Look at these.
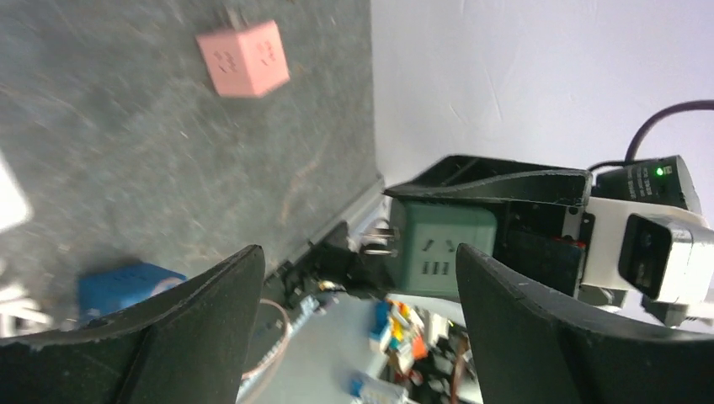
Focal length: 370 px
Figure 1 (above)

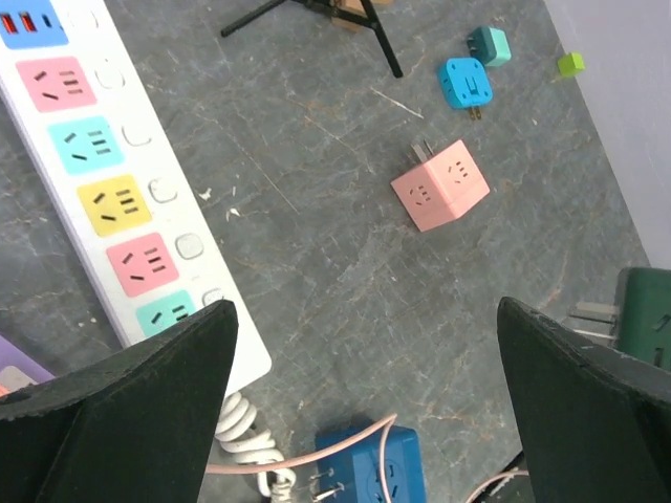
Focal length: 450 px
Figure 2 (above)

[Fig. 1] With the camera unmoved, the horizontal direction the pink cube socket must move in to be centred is right.
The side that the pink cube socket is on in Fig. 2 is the right.
